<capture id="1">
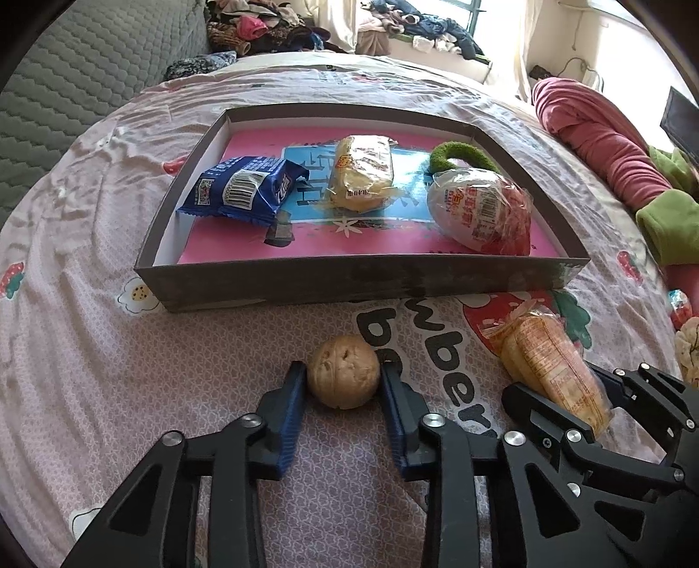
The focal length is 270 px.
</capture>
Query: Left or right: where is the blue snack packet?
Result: left
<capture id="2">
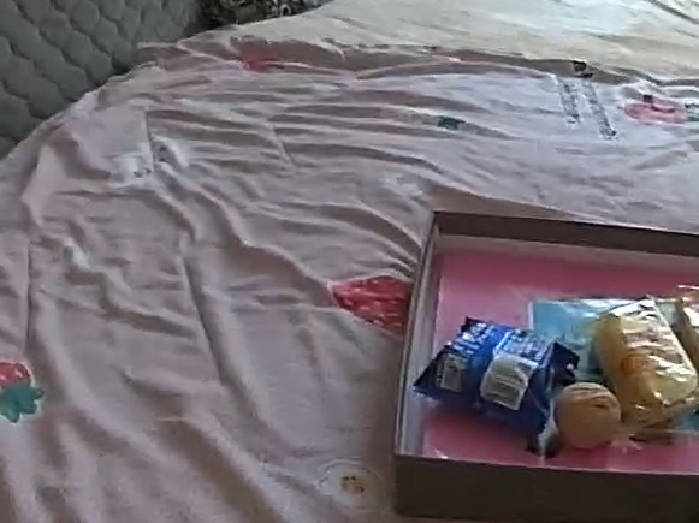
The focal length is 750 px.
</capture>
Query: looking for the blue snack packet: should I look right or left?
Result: right
